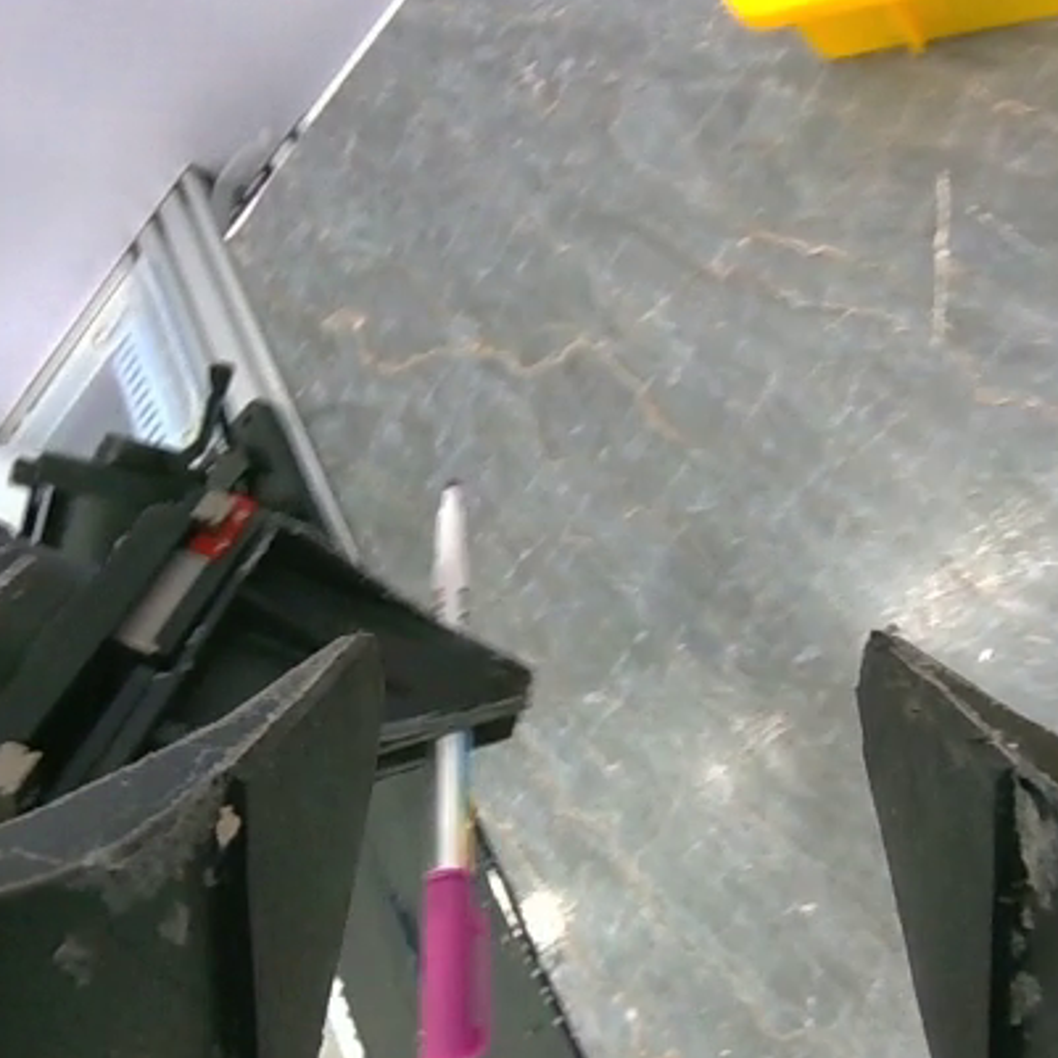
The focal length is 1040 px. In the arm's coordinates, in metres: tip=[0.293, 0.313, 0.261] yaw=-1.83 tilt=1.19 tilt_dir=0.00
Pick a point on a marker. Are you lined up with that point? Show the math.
Marker: pixel (455, 1040)
Spot straight below the gripper: (1019, 722)
Gap right in the picture ≈ -0.081 m
Gap up in the picture ≈ -0.071 m
Picture right, in the arm's axes = (cos(yaw), sin(yaw)) = (cos(-1.83), sin(-1.83)) = (-0.256, -0.967)
Picture up, in the arm's axes = (-sin(yaw), cos(yaw)) = (0.967, -0.256)
Move = gap right * picture right + gap up * picture up = -0.081 * (-0.256, -0.967) + (-0.071) * (0.967, -0.256) = (-0.048, 0.097) m
Goal = tip + move = (0.293, 0.313) + (-0.048, 0.097) = (0.245, 0.410) m
Distance to move = sqrt((-0.048)^2 + 0.097^2) = 0.108 m
Lined up (within 0.02 m)? 0.108 >= 0.02, so no
